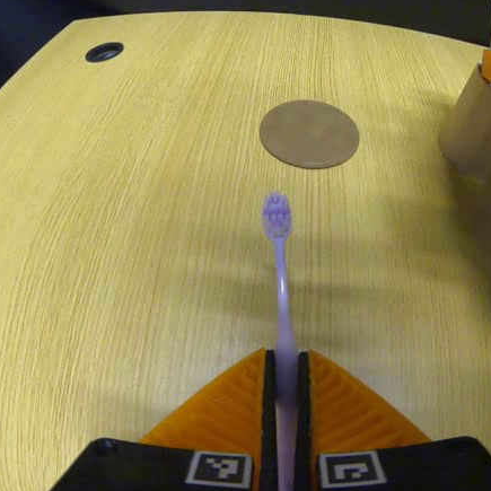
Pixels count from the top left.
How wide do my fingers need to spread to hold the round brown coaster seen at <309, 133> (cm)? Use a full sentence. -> Side to side, the width of the round brown coaster seen at <309, 133> is about 9.0 cm.
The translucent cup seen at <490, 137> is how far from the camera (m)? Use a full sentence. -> From the lens, the translucent cup seen at <490, 137> is about 0.261 m away.
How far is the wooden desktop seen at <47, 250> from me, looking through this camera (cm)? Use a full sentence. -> The range from the camera to the wooden desktop seen at <47, 250> is 21.2 cm.
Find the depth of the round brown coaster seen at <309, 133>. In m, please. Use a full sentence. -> The round brown coaster seen at <309, 133> has a depth from the camera of 0.306 m.
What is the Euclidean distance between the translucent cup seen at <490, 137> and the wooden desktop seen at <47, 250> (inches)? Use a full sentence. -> In the real scene, the translucent cup seen at <490, 137> and the wooden desktop seen at <47, 250> are separated by 14.1 in, point to point.
